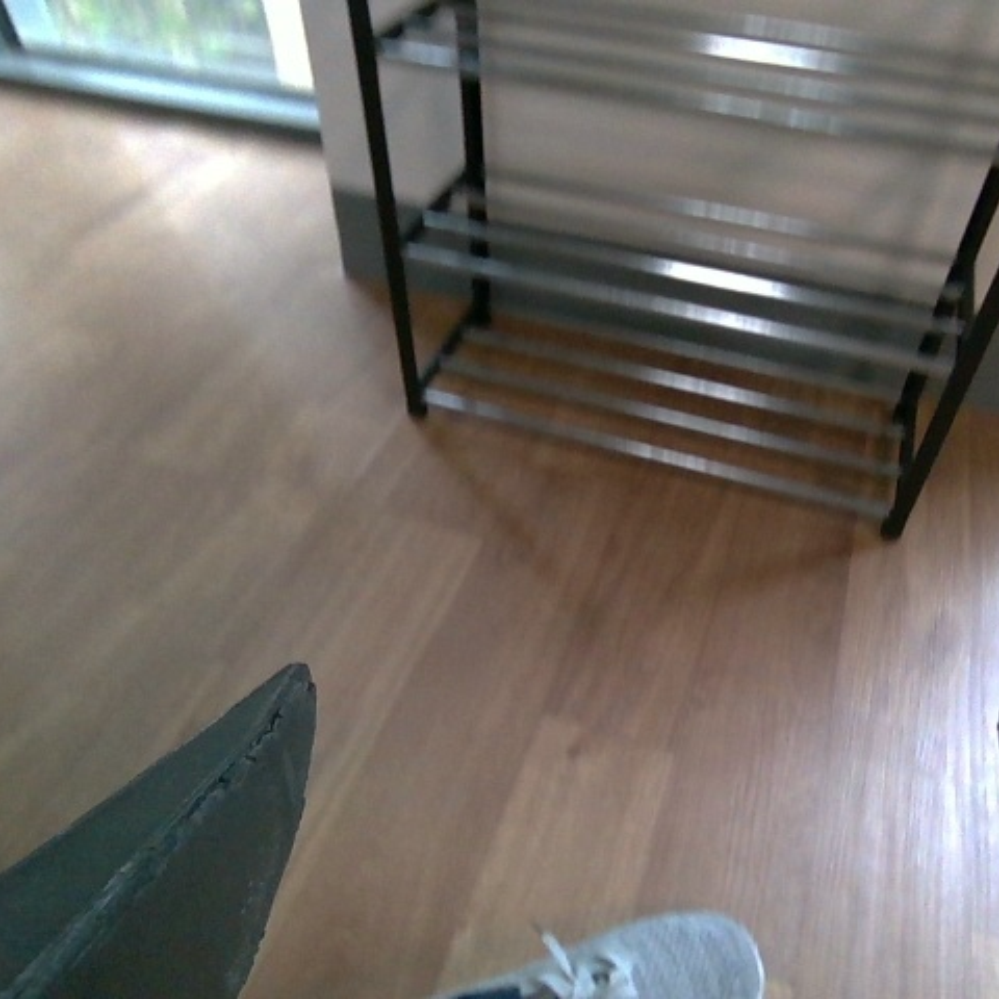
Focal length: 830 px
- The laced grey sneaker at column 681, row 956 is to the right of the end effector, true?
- yes
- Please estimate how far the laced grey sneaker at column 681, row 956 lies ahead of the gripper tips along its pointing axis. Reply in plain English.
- Looking down the gripper's axis, the fingertips are behind the laced grey sneaker at column 681, row 956 by 20.9 centimeters.
